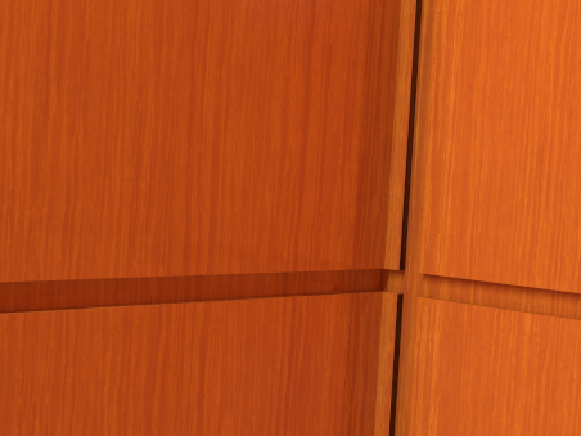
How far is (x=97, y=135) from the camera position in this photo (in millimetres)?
1849

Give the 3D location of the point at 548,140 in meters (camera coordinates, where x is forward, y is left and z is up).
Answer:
(2.16, -0.49, 0.15)

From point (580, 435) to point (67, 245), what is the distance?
1.00 metres

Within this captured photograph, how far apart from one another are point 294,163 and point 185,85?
0.31 meters

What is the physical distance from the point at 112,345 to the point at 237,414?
0.34 m

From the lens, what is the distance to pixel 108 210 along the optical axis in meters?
1.88

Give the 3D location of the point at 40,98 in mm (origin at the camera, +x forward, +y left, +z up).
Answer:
(1765, 387, 185)

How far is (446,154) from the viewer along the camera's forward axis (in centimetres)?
231

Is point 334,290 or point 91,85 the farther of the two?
point 334,290

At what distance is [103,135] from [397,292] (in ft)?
2.72

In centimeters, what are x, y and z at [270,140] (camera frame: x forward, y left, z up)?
(214, 4, 14)

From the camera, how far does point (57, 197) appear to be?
180cm

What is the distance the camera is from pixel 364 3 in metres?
2.31

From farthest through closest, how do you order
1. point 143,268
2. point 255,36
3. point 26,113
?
point 255,36 > point 143,268 > point 26,113

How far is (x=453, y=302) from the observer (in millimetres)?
2298

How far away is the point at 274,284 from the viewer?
2.21 m

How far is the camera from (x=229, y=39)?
2048 millimetres

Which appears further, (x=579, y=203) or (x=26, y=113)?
(x=579, y=203)

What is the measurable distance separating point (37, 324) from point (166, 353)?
0.91 feet

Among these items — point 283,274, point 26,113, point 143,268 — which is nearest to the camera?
point 26,113

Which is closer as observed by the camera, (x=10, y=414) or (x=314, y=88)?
(x=10, y=414)

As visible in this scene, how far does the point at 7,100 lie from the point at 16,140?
0.20 ft

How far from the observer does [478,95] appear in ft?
7.43
